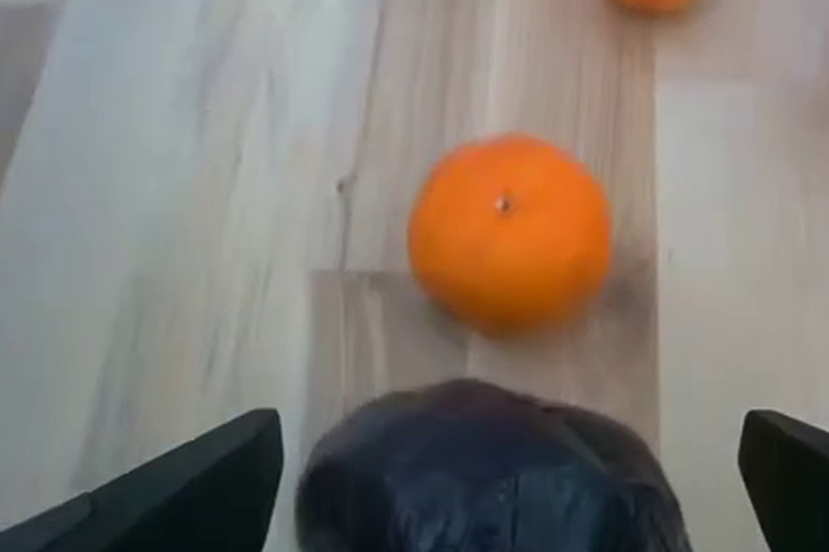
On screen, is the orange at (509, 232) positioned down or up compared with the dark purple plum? up
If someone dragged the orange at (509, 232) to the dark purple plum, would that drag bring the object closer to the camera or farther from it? closer
